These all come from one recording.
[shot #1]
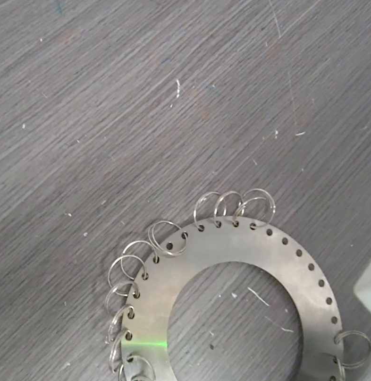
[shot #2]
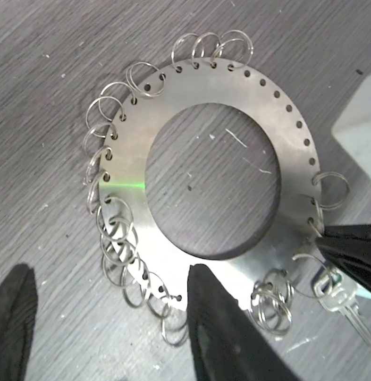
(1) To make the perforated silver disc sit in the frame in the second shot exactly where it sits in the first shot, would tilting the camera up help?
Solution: yes
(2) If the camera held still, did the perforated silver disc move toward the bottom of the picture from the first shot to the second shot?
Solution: no
